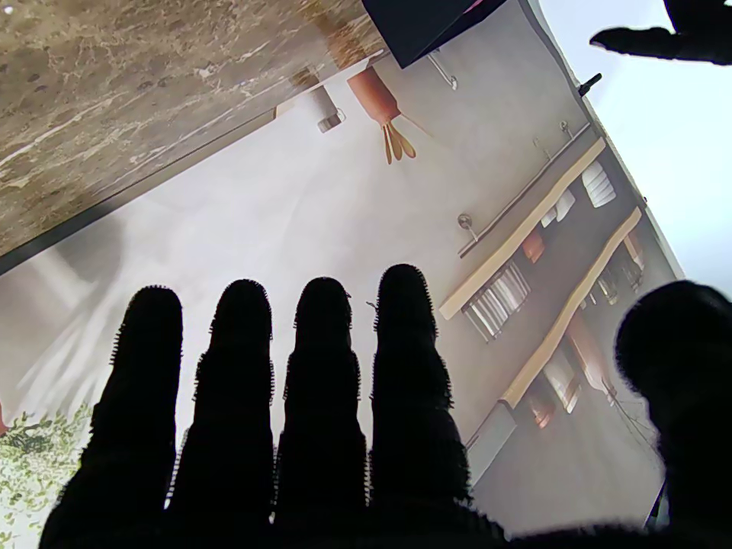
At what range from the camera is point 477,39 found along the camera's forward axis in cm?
90.2

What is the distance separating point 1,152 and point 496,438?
2.688 feet

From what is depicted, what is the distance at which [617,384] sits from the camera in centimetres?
101.7

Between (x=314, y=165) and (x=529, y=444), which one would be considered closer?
(x=314, y=165)

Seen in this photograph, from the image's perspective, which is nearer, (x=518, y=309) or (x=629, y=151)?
(x=518, y=309)

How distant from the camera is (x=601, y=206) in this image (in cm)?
105.5

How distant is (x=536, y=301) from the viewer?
2.938 feet

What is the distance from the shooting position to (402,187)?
76.0 cm

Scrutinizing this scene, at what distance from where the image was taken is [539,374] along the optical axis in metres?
0.879

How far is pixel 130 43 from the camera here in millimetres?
213

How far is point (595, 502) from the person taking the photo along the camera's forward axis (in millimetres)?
925

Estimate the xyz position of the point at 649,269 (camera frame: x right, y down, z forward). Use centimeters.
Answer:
(71.1, -1.3, 114.0)

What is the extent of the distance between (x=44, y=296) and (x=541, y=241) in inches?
34.88

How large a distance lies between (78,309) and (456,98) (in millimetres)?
759

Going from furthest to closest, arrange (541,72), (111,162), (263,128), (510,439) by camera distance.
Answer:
1. (541,72)
2. (510,439)
3. (263,128)
4. (111,162)

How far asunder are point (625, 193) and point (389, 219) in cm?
72.5

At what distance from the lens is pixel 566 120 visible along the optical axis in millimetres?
1022

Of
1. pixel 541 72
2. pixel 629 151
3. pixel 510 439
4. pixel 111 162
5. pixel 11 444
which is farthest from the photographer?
pixel 629 151

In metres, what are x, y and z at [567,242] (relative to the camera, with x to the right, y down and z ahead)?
(0.436, -0.071, 0.968)

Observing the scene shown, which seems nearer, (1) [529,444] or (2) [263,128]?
(2) [263,128]

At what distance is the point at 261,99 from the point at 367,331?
0.387m

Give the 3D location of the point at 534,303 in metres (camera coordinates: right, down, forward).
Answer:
(0.337, 0.058, 0.892)

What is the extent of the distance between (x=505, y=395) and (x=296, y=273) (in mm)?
472
